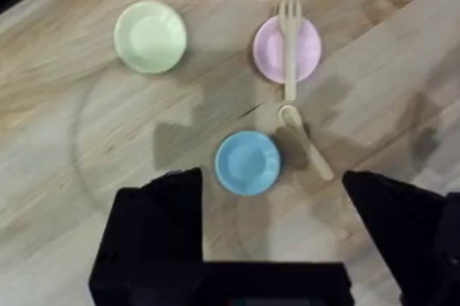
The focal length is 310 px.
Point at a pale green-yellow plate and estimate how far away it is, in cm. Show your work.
Position in the image: (150, 34)
Opposite edges: (114, 37), (186, 37)
Size in pixels = 186 - 114 = 72 px
Actual size: about 7.9 cm
Distance = focal length * actual size / size in pixels = 310 * 7.9 / 72 = 34.0 cm
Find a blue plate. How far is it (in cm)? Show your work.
Position in the image: (249, 154)
Opposite edges: (215, 163), (279, 163)
Size in pixels = 279 - 215 = 64 px
Actual size: about 7.9 cm
Distance = focal length * actual size / size in pixels = 310 * 7.9 / 64 = 38.3 cm
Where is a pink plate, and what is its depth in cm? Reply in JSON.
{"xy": [267, 42], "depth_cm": 35.8}
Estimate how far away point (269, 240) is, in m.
0.398
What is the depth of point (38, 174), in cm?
36.8
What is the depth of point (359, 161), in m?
0.393
